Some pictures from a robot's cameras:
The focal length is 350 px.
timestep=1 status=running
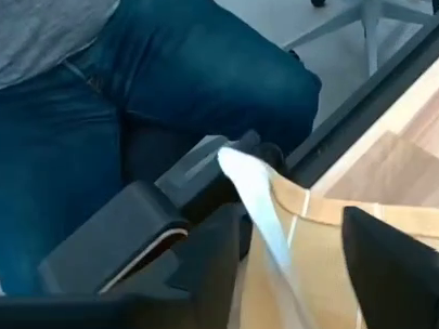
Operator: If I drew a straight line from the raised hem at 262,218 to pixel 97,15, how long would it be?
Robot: 53.1 centimeters
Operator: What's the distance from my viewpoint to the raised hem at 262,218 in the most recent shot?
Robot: 11.9 centimeters
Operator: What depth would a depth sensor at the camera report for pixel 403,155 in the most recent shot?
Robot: 14.3 centimeters
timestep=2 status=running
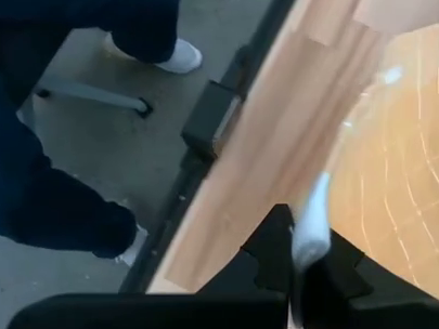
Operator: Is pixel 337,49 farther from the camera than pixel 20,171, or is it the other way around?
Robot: Pixel 20,171
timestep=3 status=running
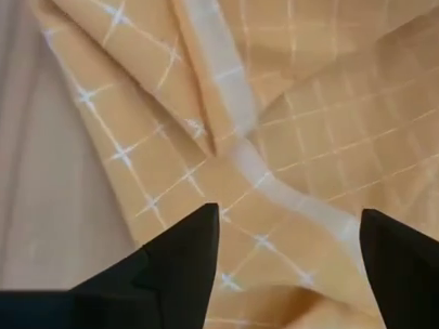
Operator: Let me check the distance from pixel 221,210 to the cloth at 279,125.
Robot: 7.4 centimeters
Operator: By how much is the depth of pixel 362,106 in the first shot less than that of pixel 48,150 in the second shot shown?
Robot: 95.5 centimeters
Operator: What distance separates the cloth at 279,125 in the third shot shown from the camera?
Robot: 24.9 centimeters
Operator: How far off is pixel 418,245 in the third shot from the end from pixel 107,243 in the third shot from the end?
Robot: 8.8 centimeters
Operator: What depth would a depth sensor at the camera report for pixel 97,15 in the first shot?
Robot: 54.7 centimeters
